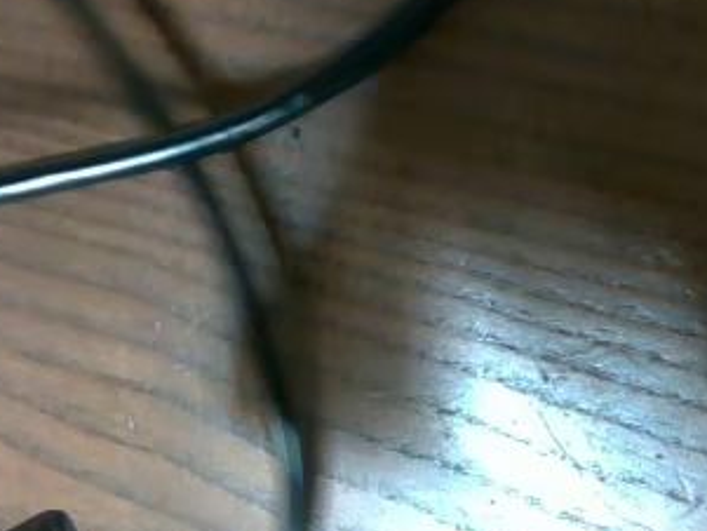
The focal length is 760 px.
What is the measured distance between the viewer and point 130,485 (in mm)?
134

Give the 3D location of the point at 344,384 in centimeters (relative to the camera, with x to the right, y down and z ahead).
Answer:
(-0.1, 1.7, 11.1)

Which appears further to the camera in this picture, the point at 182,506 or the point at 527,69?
the point at 182,506

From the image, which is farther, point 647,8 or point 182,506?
point 182,506

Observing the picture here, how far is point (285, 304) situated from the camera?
0.363ft

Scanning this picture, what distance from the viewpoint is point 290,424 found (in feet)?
0.382

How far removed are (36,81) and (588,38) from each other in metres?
0.079

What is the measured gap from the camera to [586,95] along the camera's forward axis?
86 mm

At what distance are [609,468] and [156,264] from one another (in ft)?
0.235

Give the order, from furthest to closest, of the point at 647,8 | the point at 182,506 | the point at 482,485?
the point at 182,506, the point at 482,485, the point at 647,8

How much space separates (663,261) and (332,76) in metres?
0.047

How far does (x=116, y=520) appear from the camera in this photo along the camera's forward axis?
0.137m

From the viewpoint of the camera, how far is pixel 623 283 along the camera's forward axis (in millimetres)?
90

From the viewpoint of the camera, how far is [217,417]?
4.79 inches

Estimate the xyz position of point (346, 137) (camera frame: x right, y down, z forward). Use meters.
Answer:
(-0.001, -0.016, 0.100)

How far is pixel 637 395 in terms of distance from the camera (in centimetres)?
9.3

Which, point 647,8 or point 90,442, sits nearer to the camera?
point 647,8

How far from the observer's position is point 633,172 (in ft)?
0.284

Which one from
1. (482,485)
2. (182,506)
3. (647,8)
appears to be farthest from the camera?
(182,506)

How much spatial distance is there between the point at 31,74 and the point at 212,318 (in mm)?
43

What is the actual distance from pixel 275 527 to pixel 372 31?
3.06 inches

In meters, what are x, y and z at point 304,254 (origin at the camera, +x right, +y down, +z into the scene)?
(-0.006, -0.001, 0.107)

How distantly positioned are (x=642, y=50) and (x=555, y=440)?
0.166ft
